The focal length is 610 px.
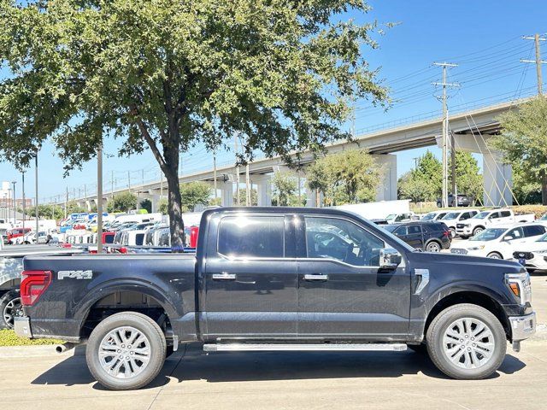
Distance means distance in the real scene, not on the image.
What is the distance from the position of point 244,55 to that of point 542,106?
39.8m

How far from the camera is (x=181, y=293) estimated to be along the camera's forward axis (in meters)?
6.66

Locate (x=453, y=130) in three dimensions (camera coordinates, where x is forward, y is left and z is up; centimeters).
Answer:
(6725, -1969, 818)

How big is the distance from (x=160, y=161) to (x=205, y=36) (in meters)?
2.90

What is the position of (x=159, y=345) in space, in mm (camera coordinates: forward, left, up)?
(6680, 1240, -1528)

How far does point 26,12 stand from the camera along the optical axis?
9.55 metres

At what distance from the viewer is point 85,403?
623 cm

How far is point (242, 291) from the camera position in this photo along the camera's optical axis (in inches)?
261

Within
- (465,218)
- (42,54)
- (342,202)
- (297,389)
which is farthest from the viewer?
(342,202)

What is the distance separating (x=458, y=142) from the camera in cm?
6775

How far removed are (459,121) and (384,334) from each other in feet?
208

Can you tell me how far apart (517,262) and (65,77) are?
7.25 metres

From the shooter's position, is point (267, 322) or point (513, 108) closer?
point (267, 322)

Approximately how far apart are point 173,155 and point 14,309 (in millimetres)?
3938

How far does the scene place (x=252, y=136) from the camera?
496 inches

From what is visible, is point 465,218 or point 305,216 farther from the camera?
point 465,218

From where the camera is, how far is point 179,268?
6.70 m

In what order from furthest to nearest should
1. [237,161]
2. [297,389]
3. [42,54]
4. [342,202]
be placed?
[342,202] > [237,161] > [42,54] > [297,389]

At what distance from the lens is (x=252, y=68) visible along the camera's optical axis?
1029cm

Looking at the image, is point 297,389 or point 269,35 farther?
point 269,35

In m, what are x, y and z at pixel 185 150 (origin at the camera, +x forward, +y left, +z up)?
(14.61, 2.10, 1.29)

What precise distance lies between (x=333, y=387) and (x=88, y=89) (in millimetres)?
6136

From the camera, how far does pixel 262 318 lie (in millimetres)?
6641
